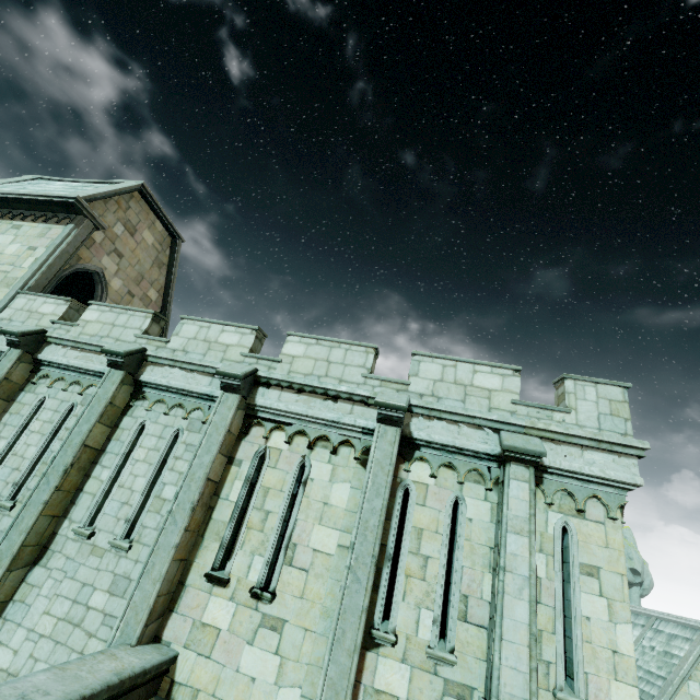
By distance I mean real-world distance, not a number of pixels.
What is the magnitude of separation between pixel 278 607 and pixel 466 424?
16.2ft

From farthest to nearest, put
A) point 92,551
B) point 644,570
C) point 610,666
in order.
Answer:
point 644,570 > point 92,551 > point 610,666

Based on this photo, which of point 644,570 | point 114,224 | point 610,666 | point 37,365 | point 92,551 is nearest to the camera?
point 610,666

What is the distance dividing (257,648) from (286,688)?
2.46ft

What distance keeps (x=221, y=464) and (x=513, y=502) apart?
591 centimetres

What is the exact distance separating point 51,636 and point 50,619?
11.1 inches

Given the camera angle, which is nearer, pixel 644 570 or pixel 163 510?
pixel 163 510

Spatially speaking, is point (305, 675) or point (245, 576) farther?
point (245, 576)

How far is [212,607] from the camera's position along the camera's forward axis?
6453mm

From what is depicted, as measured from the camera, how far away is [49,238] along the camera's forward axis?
12.4 m

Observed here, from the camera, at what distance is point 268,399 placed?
26.7 ft

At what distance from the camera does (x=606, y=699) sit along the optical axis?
17.2 feet

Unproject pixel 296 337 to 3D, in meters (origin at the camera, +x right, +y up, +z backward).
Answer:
(-1.35, 0.32, -8.92)

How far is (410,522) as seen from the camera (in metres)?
6.71

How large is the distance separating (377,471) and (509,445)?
2.53 metres

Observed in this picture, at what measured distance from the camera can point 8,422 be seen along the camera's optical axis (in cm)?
900

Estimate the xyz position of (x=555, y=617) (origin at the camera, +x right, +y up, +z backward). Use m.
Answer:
(3.38, -4.41, -5.77)

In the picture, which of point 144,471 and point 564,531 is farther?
point 144,471

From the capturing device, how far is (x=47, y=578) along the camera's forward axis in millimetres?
7004

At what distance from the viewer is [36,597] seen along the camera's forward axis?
6.84 m

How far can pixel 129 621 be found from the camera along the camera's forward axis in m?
6.02

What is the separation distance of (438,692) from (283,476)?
4.36m

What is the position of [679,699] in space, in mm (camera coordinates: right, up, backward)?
(16503, -17488, -17516)
